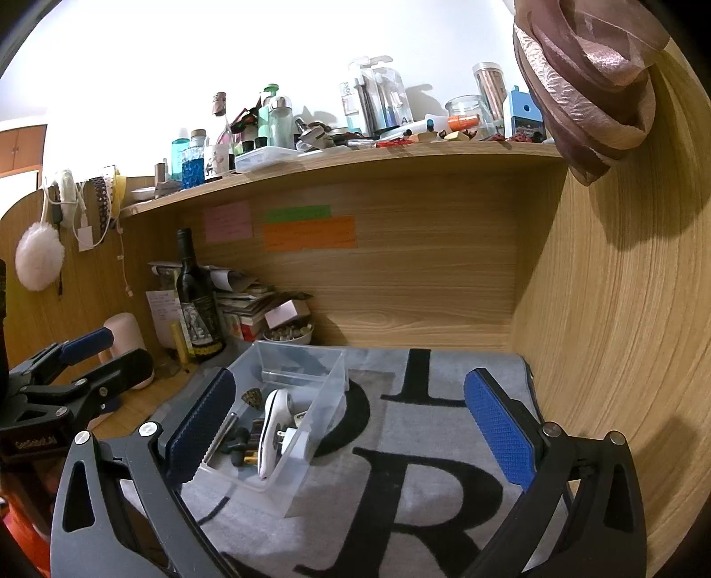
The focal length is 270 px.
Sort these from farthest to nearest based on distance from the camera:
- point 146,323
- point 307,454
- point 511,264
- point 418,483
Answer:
point 146,323 → point 511,264 → point 307,454 → point 418,483

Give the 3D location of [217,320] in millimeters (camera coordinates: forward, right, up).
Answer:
(498, -257, -49)

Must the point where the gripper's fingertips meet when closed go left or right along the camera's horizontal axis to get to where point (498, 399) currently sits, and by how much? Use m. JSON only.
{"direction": "right", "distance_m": 0.052}

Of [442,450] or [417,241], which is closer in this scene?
[442,450]

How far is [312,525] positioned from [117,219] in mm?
625

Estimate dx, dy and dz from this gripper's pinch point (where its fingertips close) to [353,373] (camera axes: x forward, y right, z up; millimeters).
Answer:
(340, 9, -100)

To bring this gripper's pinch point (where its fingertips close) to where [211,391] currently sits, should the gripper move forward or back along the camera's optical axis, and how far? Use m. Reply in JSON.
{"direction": "back", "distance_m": 0.042}

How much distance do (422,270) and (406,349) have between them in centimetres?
15.4

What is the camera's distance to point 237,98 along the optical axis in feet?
1.66

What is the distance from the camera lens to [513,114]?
0.827ft

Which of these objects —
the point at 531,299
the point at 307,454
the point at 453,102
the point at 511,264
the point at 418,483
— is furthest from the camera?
the point at 511,264

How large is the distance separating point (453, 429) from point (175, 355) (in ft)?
2.02

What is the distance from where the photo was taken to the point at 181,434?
65 millimetres

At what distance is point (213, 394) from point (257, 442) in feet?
0.89

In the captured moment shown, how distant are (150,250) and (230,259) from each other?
0.21 metres

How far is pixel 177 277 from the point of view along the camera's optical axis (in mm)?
477

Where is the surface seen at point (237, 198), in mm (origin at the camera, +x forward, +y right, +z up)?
(501, -224, 197)

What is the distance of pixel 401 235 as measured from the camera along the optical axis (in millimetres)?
504

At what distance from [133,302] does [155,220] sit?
0.20 m

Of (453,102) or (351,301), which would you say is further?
(351,301)

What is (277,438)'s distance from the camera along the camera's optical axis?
302 millimetres

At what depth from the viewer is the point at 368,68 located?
1.216 ft

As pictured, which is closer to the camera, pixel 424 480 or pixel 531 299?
pixel 424 480

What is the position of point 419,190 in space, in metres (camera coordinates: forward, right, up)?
(0.465, 0.132, 0.192)

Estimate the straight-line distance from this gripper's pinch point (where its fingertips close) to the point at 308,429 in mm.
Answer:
200

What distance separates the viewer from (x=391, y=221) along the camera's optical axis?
0.50m

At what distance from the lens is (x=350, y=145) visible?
0.945ft
